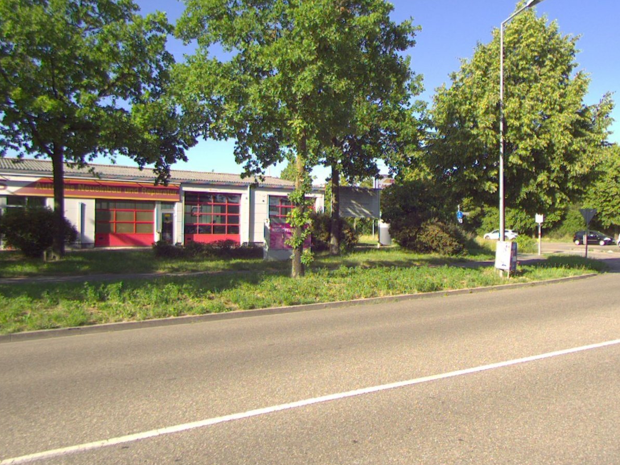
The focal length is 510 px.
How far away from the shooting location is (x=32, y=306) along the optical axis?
927 cm

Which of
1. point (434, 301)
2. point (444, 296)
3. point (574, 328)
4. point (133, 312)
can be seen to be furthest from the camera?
point (444, 296)

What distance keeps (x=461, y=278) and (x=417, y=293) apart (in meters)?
2.75

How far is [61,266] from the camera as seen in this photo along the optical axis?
1623 cm

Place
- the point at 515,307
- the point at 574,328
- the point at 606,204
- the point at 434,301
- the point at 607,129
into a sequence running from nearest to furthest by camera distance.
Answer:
the point at 574,328
the point at 515,307
the point at 434,301
the point at 607,129
the point at 606,204

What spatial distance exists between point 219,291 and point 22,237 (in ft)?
35.7

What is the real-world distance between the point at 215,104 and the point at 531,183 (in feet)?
37.1

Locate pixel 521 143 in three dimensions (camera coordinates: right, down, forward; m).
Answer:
(7.03, -2.85, 16.82)

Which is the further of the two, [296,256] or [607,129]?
[607,129]

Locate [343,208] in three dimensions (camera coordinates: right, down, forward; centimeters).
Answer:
(183, -122, 2749)

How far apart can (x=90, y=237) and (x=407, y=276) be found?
2129cm

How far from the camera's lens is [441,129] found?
18.7m

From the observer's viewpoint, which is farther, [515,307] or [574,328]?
[515,307]

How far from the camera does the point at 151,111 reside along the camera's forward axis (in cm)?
1638

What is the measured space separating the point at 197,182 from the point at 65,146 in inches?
615

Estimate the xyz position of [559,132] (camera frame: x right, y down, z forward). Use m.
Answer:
(8.15, -3.12, 16.53)

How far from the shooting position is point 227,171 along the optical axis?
134 feet

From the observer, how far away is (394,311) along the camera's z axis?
9.97m

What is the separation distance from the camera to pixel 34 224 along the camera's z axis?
18.1 meters

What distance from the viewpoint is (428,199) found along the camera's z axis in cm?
3302

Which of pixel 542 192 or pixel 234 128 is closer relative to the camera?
pixel 234 128

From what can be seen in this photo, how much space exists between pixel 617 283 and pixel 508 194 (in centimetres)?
516

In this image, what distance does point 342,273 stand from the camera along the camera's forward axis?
14.8 metres
